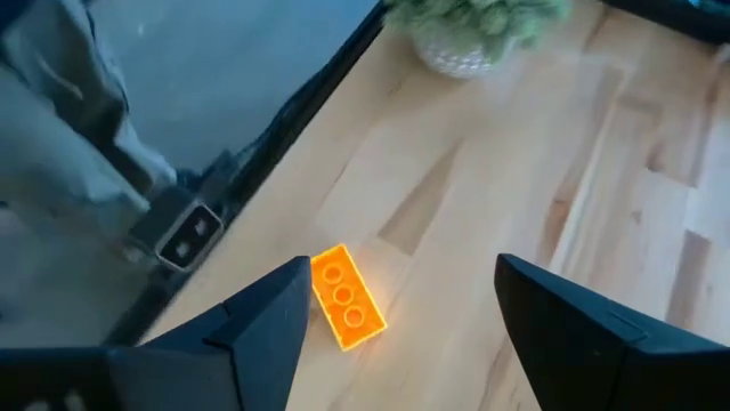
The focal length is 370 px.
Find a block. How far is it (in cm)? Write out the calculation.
Pixel: (347, 297)
Edge pixels: (322, 253), (365, 340)
Size in the image = √((365 − 322)² + (340 − 253)²) = 97 px
Actual size ≈ 6.4 cm
Distance from the camera = focal length × actual size ÷ size in the image = 370 × 6.4 ÷ 97 = 24.4 cm
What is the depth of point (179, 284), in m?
0.268
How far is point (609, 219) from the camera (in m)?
0.298
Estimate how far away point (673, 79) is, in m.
0.357
